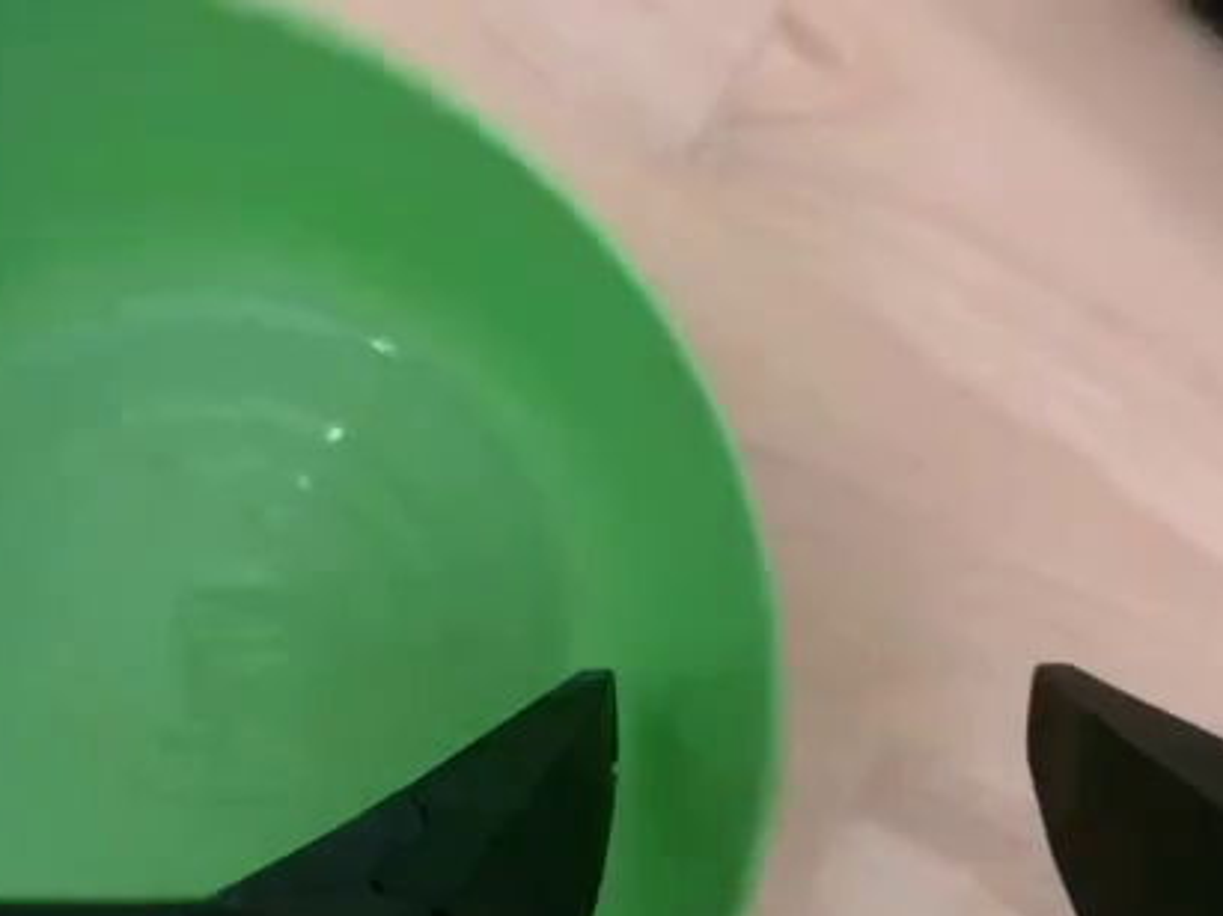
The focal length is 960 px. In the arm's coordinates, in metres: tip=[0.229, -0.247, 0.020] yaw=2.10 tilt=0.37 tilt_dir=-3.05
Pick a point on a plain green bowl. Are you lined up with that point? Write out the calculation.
Plain green bowl: pixel (251, 462)
Spot straight below the gripper: (767, 667)
Gap right in the picture ≈ -0.067 m
Gap up in the picture ≈ 0.028 m
Picture right, in the arm's axes = (cos(yaw), sin(yaw)) = (cos(2.10), sin(2.10)) = (-0.505, 0.863)
Picture up, in the arm's axes = (-sin(yaw), cos(yaw)) = (-0.863, -0.505)
Move = gap right * picture right + gap up * picture up = -0.067 * (-0.505, 0.863) + 0.028 * (-0.863, -0.505) = (0.010, -0.072) m
Target = tip + move = (0.229, -0.247) + (0.010, -0.072) = (0.239, -0.319) m
Length of the move = sqrt(0.010^2 + (-0.072)^2) = 0.073 m
Lined up (within 0.02 m)? 0.073 >= 0.02, so no
